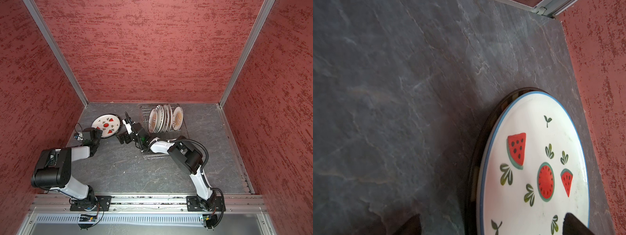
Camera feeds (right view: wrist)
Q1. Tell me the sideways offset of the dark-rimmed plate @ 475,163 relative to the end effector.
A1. 0.4 in left

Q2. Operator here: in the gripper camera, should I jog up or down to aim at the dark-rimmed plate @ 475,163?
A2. up

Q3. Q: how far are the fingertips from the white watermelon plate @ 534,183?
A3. ~3.6 in

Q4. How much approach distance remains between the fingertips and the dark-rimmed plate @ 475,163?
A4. ~1.2 in

